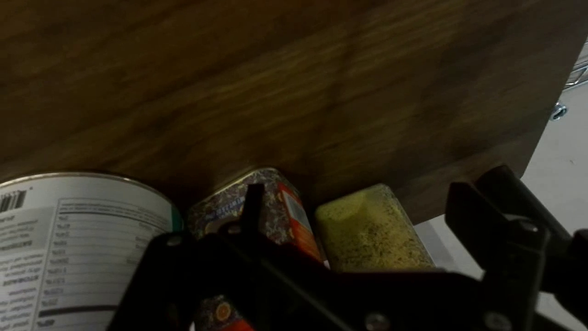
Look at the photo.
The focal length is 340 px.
**Tell me which of the spot at pixel (559,43) and the black shelf post at (519,198) is more distant from the lens.**
the black shelf post at (519,198)

**How far into the scene is the spot at pixel (48,100), counting from the camera?**
roughly 12.5 centimetres

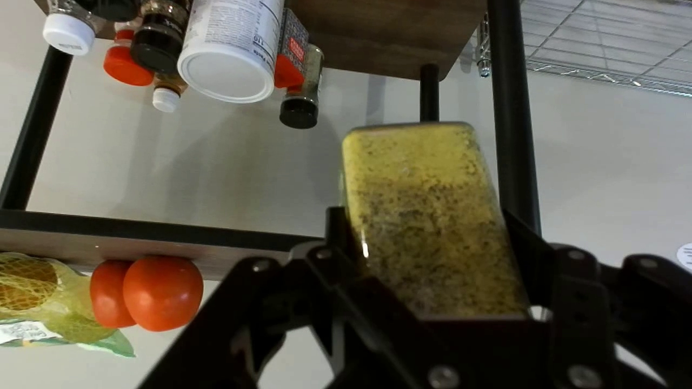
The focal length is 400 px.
**Tell me which of the spot at pixel (177,279) and the wall at (216,162) is more distant from the lens.**
the wall at (216,162)

**How far into the scene is the spot at pixel (207,145), counting from the camera?**
roughly 69.3 centimetres

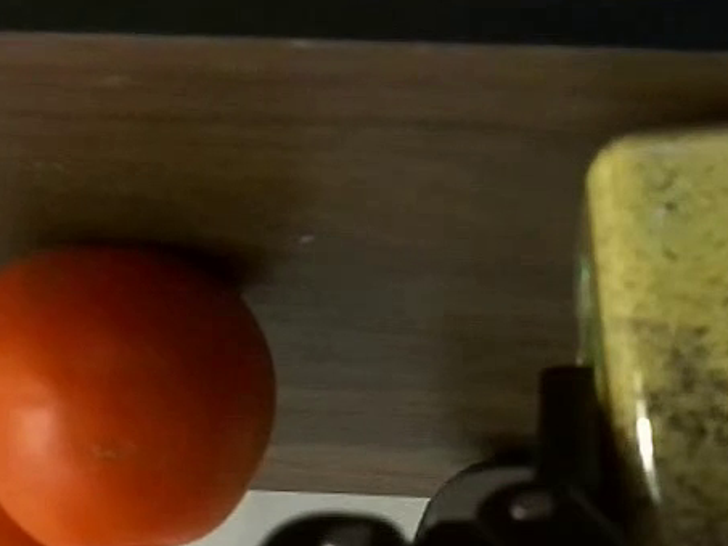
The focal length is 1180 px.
**Tell me which of the spot at pixel (489,352) and the spot at pixel (37,429) is more distant from the lens.**
the spot at pixel (489,352)

**How far into the scene is the top shelf at (423,169), counting from the camera?**
roughly 19.5 centimetres

